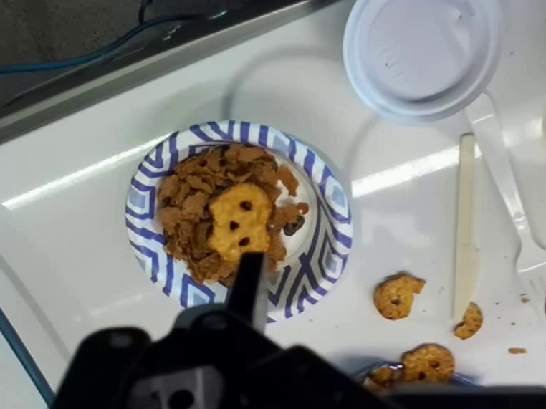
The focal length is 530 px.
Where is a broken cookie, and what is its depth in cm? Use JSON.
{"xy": [398, 296], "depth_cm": 39.7}
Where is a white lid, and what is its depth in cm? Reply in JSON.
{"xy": [421, 47], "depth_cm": 32.1}
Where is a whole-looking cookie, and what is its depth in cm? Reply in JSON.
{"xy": [428, 364], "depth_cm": 42.4}
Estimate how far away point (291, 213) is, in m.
0.371
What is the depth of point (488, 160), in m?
0.349
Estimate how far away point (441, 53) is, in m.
0.321
